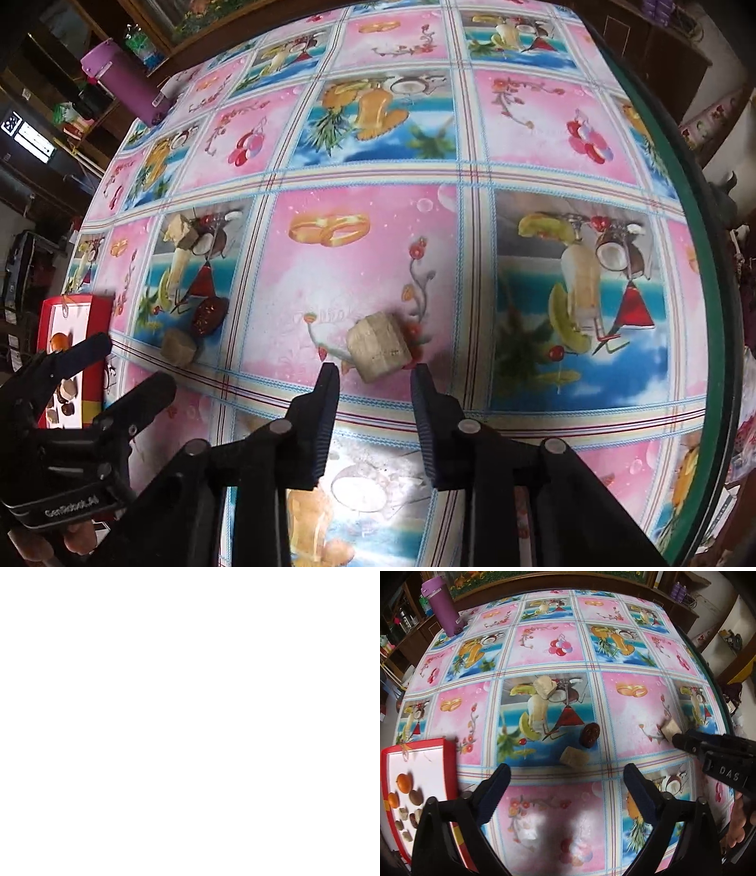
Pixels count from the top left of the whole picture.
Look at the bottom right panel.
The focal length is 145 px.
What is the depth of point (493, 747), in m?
0.160
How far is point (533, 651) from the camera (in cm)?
21.3
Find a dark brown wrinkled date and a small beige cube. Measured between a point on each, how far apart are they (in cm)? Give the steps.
Dark brown wrinkled date: at (589, 735), depth ≈ 15.5 cm
Small beige cube: at (670, 729), depth ≈ 15.4 cm
Offset in the image plane ≈ 11.0 cm
Depth offset = 15.5 − 15.4 = 0.1 cm
Straight-line distance = √(offset in the image plane² + depth offset²) = √(11.0² + 0.1²) = 11.0 cm
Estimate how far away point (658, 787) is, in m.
0.145
